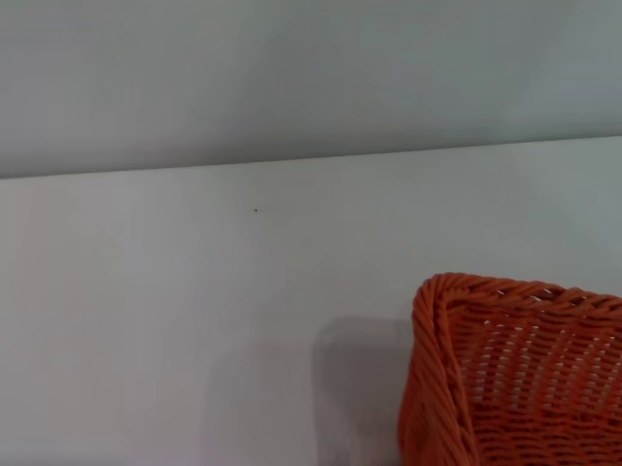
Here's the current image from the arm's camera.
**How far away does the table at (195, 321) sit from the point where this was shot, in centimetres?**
About 35.5 centimetres from the camera.

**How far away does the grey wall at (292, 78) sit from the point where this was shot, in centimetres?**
About 42.7 centimetres from the camera.

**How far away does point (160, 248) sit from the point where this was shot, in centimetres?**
About 39.2 centimetres from the camera.

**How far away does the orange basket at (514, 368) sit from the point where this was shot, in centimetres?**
About 33.6 centimetres from the camera.

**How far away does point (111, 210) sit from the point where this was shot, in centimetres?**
About 41.1 centimetres from the camera.

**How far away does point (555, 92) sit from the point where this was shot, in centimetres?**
About 51.8 centimetres from the camera.

